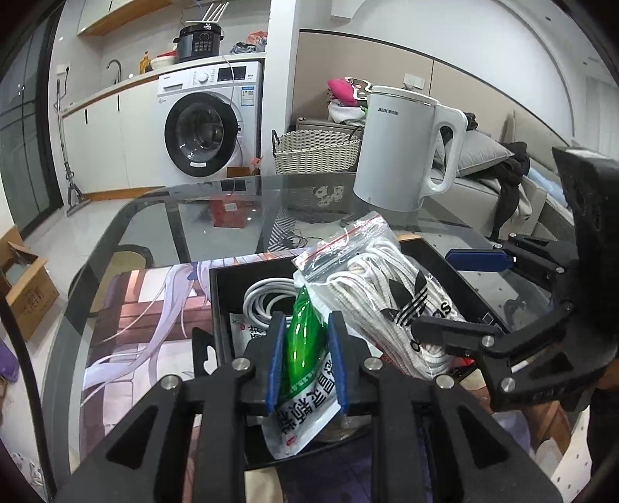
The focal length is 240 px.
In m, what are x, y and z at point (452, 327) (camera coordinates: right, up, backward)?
(0.076, -0.037, -0.106)

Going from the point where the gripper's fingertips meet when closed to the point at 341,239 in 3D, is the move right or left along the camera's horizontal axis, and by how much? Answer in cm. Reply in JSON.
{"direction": "right", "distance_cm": 2.2}

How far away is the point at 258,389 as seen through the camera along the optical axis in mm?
69

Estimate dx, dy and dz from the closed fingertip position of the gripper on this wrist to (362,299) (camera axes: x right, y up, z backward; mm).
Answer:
(31, 11, -1)

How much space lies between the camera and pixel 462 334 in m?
0.10

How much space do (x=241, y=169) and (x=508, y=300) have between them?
1.30 meters

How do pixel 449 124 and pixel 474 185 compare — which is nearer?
pixel 449 124

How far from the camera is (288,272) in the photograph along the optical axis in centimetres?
16.7

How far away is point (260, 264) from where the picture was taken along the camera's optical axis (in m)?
0.16

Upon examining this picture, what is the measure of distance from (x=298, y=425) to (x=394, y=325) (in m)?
0.08

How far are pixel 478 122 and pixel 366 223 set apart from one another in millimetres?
2229

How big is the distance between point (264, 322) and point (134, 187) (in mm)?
1815

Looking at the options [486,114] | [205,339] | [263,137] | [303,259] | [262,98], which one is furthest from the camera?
[486,114]

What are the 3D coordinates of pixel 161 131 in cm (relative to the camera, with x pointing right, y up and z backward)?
(-91.9, 78.5, -111.9)

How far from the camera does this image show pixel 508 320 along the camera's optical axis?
0.22 metres

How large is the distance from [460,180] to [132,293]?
57.36 inches

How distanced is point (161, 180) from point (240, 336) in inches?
63.82

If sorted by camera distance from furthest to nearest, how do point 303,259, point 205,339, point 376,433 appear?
point 303,259
point 205,339
point 376,433

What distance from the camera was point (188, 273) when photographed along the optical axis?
0.24 metres

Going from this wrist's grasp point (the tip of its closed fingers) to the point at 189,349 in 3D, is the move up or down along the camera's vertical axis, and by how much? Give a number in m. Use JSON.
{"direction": "down", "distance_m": 0.043}

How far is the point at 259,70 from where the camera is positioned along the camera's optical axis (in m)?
0.93

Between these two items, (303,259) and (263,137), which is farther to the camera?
(263,137)

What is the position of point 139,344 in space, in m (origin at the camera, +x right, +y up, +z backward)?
(-0.153, -0.078, -0.164)

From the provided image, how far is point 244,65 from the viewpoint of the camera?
88.9 cm

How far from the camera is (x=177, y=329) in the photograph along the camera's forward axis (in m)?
0.18

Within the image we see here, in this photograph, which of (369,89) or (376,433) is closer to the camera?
(376,433)

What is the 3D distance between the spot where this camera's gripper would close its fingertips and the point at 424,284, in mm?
79
